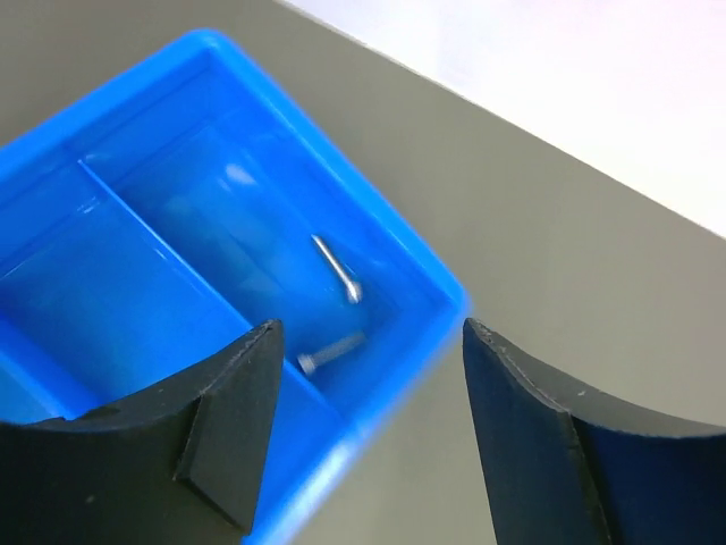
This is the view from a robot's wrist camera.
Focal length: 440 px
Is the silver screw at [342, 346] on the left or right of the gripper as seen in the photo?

Left.

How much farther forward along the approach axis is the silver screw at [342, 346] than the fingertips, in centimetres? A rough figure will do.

7 cm.

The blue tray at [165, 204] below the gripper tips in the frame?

No.

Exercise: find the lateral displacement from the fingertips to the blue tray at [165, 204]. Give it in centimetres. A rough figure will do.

Left by 13 cm.

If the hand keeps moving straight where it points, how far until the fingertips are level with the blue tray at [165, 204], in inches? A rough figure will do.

5 in.

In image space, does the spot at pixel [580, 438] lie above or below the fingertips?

Below.

